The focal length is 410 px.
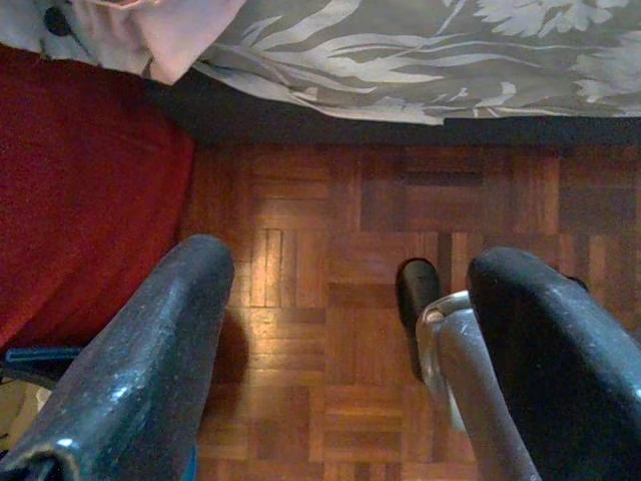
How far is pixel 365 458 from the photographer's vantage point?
26.92 inches

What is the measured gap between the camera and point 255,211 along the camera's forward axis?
0.673m

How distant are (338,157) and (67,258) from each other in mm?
406

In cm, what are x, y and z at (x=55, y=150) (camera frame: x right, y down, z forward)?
(-25.3, -8.6, 37.7)

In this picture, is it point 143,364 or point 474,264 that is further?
point 474,264

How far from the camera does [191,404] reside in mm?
71

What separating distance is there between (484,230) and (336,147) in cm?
27.9

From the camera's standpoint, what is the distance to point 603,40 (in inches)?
12.55

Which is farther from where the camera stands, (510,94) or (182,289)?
(510,94)

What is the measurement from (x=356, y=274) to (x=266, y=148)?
0.252 m

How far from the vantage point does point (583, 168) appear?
0.652 m

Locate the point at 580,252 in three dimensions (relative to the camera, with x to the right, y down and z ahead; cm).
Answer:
(42.4, 1.5, 66.7)

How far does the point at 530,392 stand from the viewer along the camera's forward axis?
0.075 meters

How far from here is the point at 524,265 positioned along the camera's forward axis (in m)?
0.084

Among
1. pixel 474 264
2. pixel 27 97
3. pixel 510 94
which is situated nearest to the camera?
pixel 474 264

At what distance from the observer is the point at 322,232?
0.671 m

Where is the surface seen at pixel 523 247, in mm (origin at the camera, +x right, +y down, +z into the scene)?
(330, 7, 670)

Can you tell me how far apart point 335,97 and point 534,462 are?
15.45 inches

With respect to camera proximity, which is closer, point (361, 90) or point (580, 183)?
point (361, 90)

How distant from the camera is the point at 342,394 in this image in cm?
67.6

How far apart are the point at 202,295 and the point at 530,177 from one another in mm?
690

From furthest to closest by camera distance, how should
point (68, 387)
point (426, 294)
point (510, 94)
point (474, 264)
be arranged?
1. point (426, 294)
2. point (510, 94)
3. point (474, 264)
4. point (68, 387)

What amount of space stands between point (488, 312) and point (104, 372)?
0.255ft
